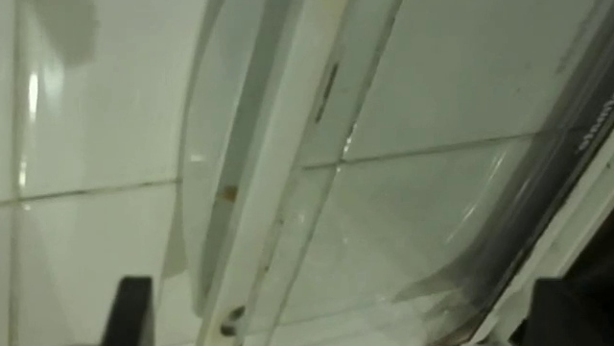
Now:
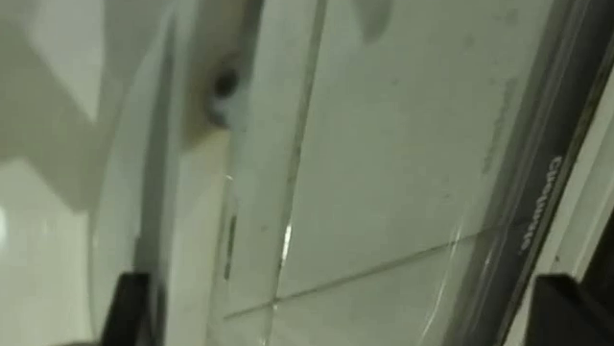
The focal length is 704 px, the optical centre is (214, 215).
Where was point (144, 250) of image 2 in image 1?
[252, 83]
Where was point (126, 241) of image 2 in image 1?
[227, 78]
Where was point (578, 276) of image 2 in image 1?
out of view
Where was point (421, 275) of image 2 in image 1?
[476, 163]
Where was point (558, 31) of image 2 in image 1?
out of view
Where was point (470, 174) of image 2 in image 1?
[544, 71]
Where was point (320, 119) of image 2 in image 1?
out of view
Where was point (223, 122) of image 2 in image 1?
out of view
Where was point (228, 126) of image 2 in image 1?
out of view
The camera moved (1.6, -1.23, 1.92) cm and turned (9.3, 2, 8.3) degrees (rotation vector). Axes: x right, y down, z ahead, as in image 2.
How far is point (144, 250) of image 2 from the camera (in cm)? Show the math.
Same point in image 1: (252, 83)
Lens distortion: small
With the camera's turn undone = (252, 83) rotated by (-9.3, -2, -8.3) degrees = (216, 196)
Shift in x = 216 - 144 = 72 px
Pixels from centre = 216 - 214 = 2 px
Depth = (focal length * move right - pixels from centre * move ahead) / shift = (704 * 1.6 - 2 * 1.92) / 72 = (1126.4 - 3.84) / 72 = 1122.56 / 72 = 15.6 cm
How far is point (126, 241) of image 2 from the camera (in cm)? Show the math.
Same point in image 1: (227, 78)
Lens distortion: small
With the camera's turn undone = (227, 78) rotated by (-9.3, -2, -8.3) degrees = (191, 195)
Shift in x = 191 - 126 = 65 px
Pixels from centre = 191 - 214 = -23 px
Depth = (focal length * move right - pixels from centre * move ahead) / shift = (704 * 1.6 - (-23) * 1.92) / 65 = (1126.4 - (-44.16)) / 65 = 1170.56 / 65 = 18.0 cm
